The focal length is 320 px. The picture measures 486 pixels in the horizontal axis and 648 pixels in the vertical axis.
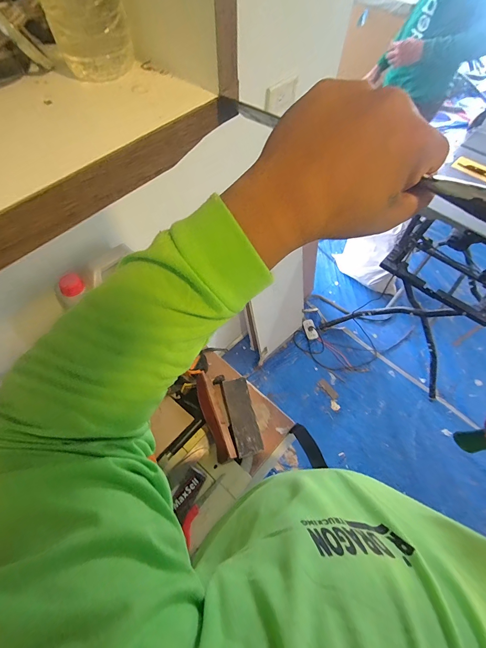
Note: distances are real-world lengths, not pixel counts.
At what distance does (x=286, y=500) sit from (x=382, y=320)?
174.9 cm

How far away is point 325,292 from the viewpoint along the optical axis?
6.550ft

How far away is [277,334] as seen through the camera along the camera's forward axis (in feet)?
5.475

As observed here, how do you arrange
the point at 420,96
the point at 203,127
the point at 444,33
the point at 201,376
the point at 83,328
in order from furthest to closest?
the point at 420,96 > the point at 444,33 > the point at 201,376 > the point at 203,127 > the point at 83,328

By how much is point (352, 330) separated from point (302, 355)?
1.116 feet

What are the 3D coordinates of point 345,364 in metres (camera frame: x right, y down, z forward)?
(0.562, 0.221, 1.738)

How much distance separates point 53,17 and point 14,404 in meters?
0.267

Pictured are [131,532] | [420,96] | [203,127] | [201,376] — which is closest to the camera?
[131,532]

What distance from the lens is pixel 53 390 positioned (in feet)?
0.623

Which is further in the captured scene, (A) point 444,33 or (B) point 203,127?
(A) point 444,33

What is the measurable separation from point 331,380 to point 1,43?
1.682 metres

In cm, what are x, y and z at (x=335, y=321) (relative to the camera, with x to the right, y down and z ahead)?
(53.0, -1.4, 180.4)

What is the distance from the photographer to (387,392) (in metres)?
1.657

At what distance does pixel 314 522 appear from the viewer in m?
0.245

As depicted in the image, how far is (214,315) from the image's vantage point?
201 millimetres

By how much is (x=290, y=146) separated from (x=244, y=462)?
64.8 centimetres

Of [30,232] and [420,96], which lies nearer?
[30,232]

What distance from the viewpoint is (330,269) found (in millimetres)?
2044

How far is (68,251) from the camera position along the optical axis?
727mm

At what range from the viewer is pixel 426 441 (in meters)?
1.507

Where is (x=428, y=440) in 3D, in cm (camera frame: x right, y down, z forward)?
(88.3, 55.5, 150.6)

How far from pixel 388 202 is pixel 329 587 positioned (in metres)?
0.221

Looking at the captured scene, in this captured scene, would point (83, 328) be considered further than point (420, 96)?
No
